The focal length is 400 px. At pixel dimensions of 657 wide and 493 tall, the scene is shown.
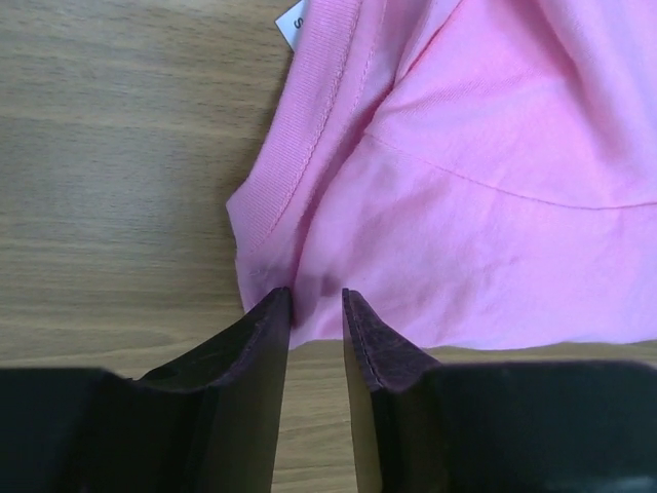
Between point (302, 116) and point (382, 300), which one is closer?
point (302, 116)

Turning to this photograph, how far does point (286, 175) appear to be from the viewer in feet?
0.438

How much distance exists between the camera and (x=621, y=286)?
185 millimetres

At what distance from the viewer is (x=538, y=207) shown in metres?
0.160

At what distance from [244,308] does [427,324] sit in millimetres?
75

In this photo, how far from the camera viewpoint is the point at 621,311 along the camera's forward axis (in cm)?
19.0

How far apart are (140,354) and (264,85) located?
0.368ft

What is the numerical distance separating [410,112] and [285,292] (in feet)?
0.245

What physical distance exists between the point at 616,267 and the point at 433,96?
0.122 metres

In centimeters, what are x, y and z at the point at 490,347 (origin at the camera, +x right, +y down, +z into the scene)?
(7.2, 4.3, 18.2)

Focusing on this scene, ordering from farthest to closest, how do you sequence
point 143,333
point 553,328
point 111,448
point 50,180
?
point 553,328 → point 143,333 → point 50,180 → point 111,448

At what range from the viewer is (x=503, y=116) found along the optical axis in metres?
0.140

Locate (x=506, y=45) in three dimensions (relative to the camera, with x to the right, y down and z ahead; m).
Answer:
(0.057, -0.068, 0.130)

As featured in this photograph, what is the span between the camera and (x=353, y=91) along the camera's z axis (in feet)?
0.411

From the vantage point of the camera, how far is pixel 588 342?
20.2 centimetres

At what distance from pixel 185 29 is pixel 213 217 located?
0.190 feet

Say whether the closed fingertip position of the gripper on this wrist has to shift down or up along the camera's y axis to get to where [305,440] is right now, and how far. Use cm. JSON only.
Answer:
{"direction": "down", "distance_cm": 7.7}

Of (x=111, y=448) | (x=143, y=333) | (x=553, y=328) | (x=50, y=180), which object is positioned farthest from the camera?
(x=553, y=328)

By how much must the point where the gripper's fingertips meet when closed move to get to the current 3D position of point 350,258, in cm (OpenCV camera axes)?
(1.3, -1.4, 0.1)

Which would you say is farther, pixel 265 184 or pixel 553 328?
pixel 553 328

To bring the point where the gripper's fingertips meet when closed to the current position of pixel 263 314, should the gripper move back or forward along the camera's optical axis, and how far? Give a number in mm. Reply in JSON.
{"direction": "back", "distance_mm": 37}

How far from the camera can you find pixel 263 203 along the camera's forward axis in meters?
0.137

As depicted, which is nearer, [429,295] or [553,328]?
[429,295]

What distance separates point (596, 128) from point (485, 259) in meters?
0.063

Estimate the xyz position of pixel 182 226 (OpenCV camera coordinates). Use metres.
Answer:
(-0.052, -0.009, 0.139)

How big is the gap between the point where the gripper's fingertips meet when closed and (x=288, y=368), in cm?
4.6

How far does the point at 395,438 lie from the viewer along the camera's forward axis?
0.169 feet
